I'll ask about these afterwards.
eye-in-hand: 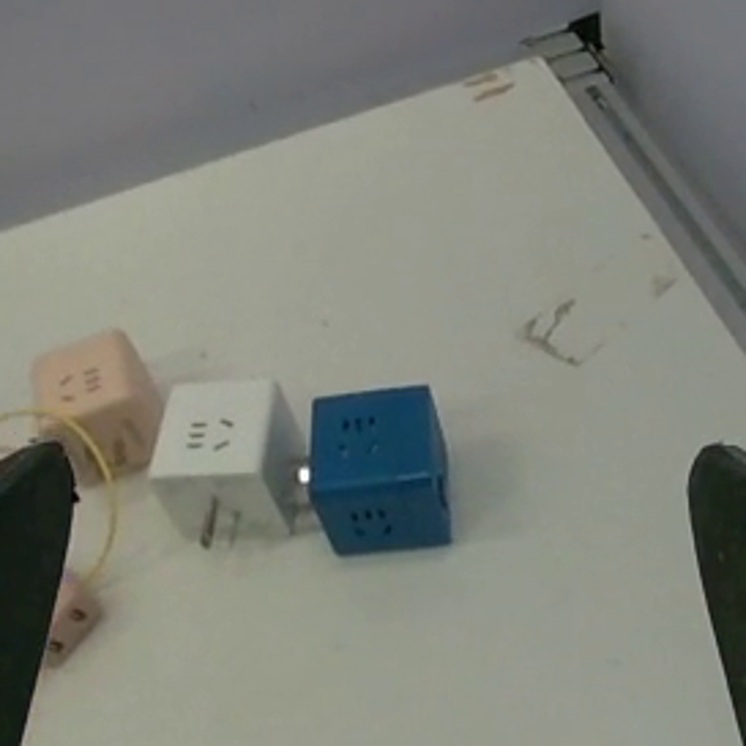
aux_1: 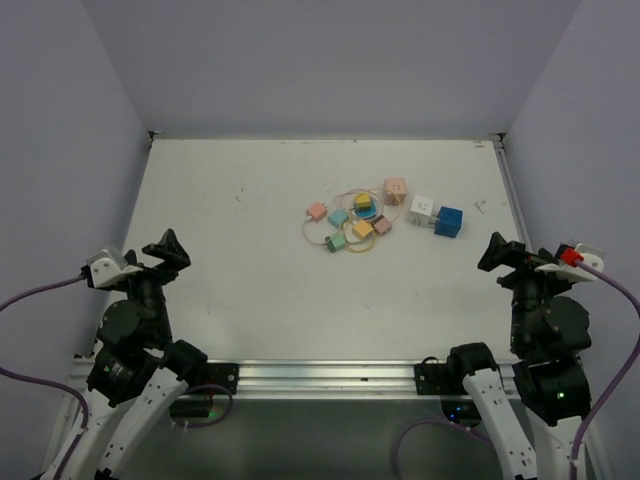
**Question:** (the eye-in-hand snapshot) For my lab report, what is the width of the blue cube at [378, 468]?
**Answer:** 6.3 cm

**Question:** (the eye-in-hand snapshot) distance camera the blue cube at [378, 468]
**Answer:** 49.8 cm

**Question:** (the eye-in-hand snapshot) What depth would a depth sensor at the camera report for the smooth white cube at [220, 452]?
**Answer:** 52.2 cm

